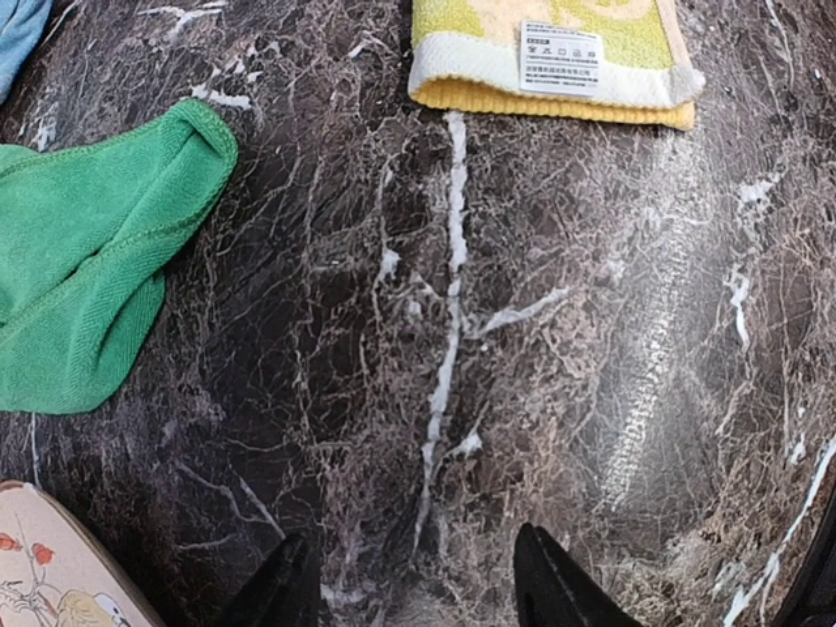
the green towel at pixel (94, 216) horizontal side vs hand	left
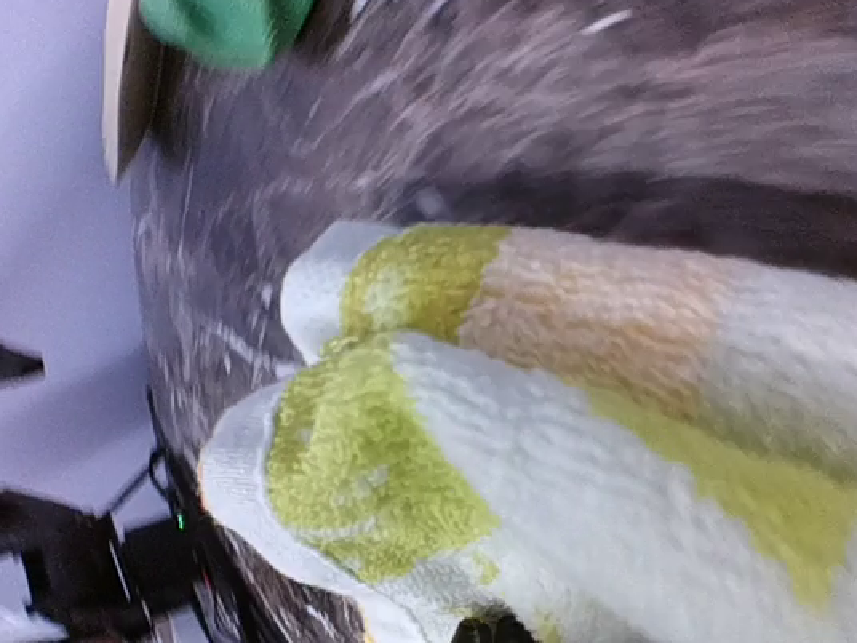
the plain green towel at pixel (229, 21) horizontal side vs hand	left
